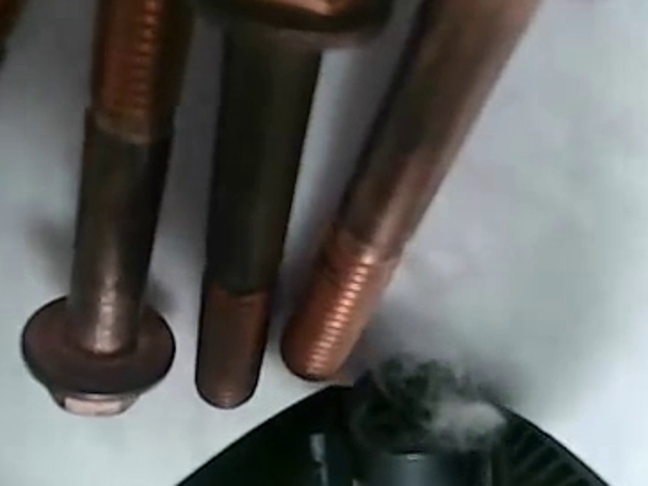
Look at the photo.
If you measured straight from point (274, 167) to point (641, 233) with a ruler, what would you get? Use a full sentence.
A straight line from point (274, 167) to point (641, 233) would be 5.1 cm long.
Compute the depth of point (339, 318) in camera coordinates. Use a full sentence.
As far as I can tell, point (339, 318) is 12.0 cm from the camera.
Give me the range from the camera to point (592, 39). Use a full sentence.
Point (592, 39) sits 9.5 cm from the camera.
Checking: how far is point (75, 54) from my camera right now? Use a full sentence.
Point (75, 54) is at a depth of 12.0 cm.
how far away is point (641, 233) from the camera in this shot
Use a full sentence.
From the lens, point (641, 233) is about 10.9 cm away.
How much distance separates the camera from point (274, 167)? Use a full sentence.
The photo places point (274, 167) at a depth of 10.4 cm.
Point (339, 318) and point (561, 132): distance? Use a full sentence.
A string stretched from point (339, 318) to point (561, 132) would measure 4.2 cm.
Between point (453, 281) and point (75, 54), what's the distance? Use a full sentence.
The vector from point (453, 281) to point (75, 54) has a length of 6.3 cm.
